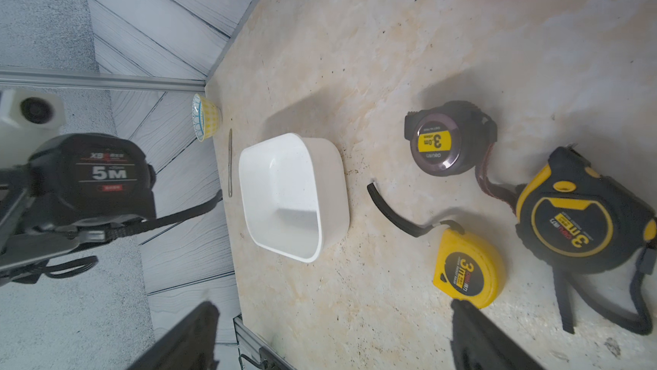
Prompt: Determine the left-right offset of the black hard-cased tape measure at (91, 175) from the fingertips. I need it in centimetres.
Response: 17.2 centimetres to the left.

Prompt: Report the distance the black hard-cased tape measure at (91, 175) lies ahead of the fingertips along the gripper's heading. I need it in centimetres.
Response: 9.1 centimetres.

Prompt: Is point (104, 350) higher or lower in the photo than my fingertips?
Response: Lower.

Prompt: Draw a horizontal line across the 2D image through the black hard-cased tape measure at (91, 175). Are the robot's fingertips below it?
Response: Yes.

